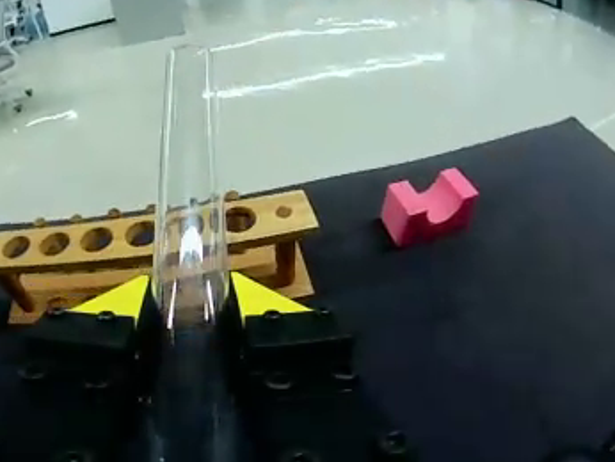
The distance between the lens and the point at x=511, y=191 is 38 centimeters.
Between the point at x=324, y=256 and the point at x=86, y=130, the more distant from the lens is the point at x=86, y=130.
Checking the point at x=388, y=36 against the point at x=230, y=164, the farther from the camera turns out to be the point at x=388, y=36.
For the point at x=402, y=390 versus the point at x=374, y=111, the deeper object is the point at x=374, y=111.
